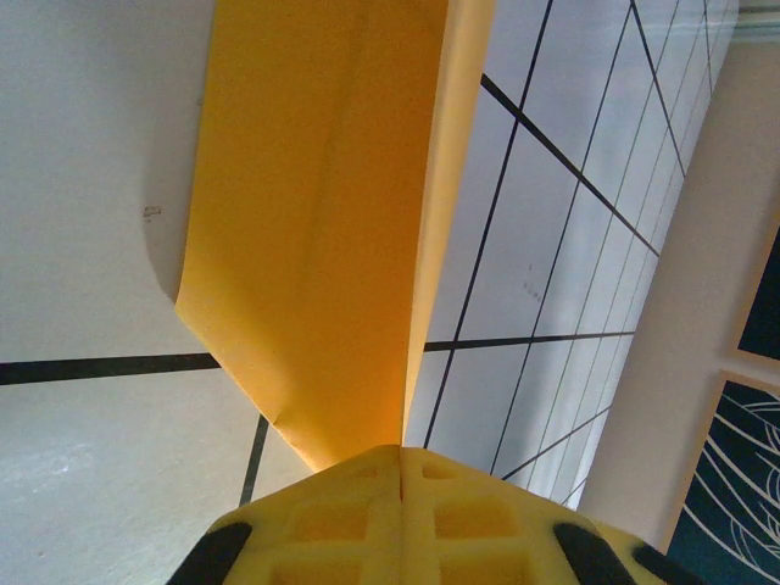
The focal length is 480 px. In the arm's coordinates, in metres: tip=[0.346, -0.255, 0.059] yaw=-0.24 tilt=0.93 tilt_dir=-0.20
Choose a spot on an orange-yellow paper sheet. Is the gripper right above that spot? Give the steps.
Orange-yellow paper sheet: pixel (326, 185)
Spot straight below the gripper: (239, 383)
Offset right in the picture ≈ 0.029 m
Offset up in the picture ≈ 0.044 m
Picture right, in the arm's axes = (cos(yaw), sin(yaw)) = (cos(-0.24), sin(-0.24)) = (0.971, -0.238)
Picture up, in the arm's axes = (-sin(yaw), cos(yaw)) = (0.238, 0.971)
Move = offset right × picture right + offset up × picture up = 0.029 × (0.971, -0.238) + 0.044 × (0.238, 0.971) = (0.039, 0.036) m
New position = tip + move = (0.346, -0.255) + (0.039, 0.036) = (0.385, -0.219) m
Length of the move = √(0.039² + 0.036²) = 0.053 m
Lined up (within 0.02 m)? 0.053 ≥ 0.02, so no
